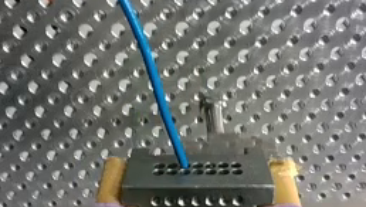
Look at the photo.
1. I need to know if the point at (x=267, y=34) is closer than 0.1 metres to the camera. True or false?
false
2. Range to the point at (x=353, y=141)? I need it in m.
around 0.336 metres
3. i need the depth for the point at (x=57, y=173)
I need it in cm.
around 34.8 centimetres
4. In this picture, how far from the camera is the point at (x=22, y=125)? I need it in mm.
around 317 millimetres
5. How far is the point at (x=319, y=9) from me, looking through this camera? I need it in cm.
around 27.5 centimetres
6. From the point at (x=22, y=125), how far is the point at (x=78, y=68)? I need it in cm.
around 6.5 centimetres
